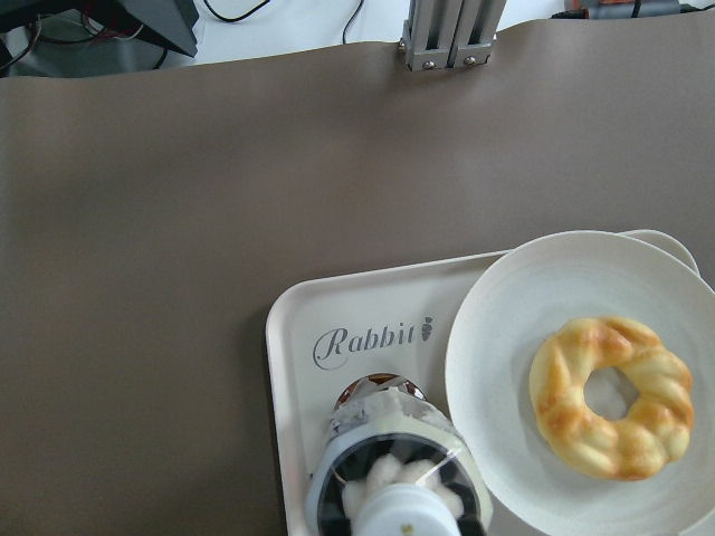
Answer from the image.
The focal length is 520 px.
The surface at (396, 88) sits 417 mm from the camera.
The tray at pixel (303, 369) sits 365 mm from the camera.
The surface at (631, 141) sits 402 mm from the camera.
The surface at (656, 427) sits 324 mm from the camera.
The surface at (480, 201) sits 393 mm from the camera.
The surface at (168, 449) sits 355 mm from the camera.
